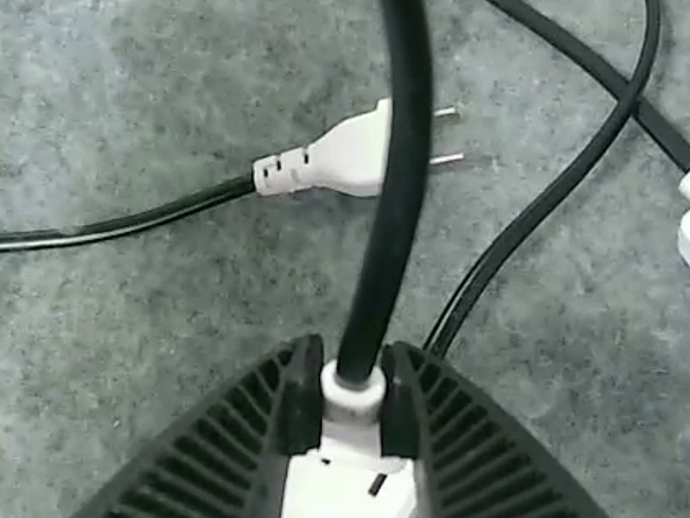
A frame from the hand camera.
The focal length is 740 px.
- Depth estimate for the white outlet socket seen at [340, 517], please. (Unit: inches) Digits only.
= 6.1
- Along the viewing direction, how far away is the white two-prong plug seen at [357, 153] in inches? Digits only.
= 7.1
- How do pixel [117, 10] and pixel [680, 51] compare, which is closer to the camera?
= pixel [680, 51]
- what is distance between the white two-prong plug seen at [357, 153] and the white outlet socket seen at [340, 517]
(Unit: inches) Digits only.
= 3.3
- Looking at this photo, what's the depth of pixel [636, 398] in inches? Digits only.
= 6.4
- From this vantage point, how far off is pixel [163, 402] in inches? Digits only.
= 7.6
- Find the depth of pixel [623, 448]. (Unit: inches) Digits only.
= 6.3
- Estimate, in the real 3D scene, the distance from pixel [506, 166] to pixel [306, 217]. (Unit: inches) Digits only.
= 2.1
